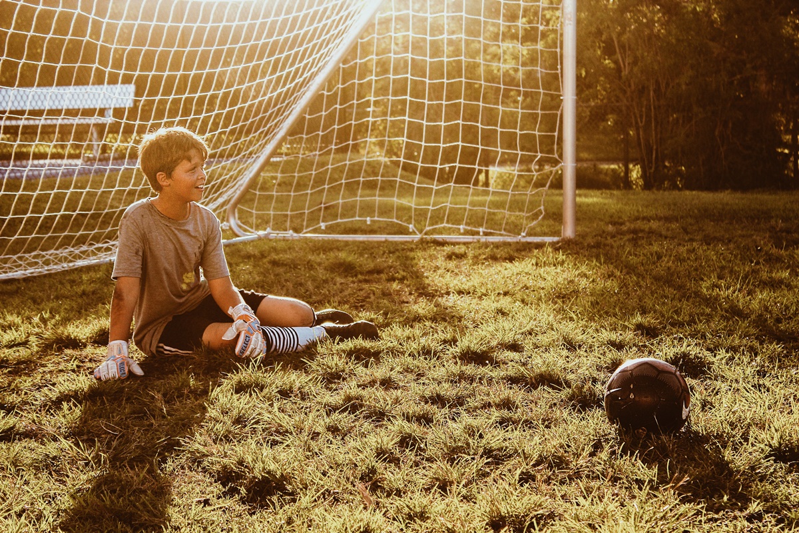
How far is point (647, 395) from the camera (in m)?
2.22
